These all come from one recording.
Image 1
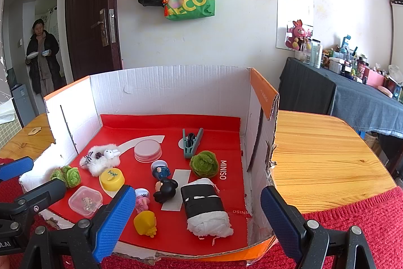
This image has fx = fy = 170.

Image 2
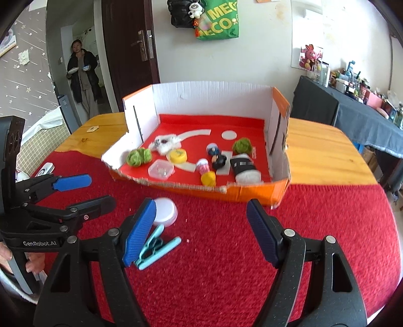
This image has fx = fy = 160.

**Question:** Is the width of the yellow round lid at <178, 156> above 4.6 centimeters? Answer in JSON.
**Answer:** {"answer": false}

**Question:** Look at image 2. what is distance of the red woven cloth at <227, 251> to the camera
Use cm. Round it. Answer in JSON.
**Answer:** {"answer_cm": 15}

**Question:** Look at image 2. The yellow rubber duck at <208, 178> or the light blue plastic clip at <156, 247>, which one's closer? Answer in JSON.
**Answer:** {"answer": "light blue plastic clip"}

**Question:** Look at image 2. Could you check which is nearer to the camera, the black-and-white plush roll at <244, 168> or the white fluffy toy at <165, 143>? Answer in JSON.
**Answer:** {"answer": "black-and-white plush roll"}

